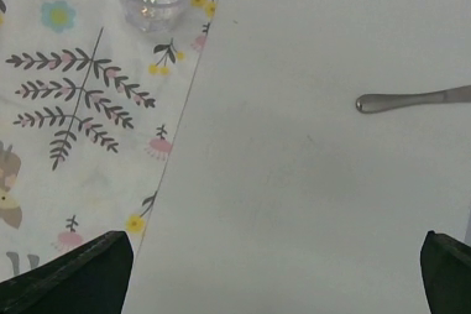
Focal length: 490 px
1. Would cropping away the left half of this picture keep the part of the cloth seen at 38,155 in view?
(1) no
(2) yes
1
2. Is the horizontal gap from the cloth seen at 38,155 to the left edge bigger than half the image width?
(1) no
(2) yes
1
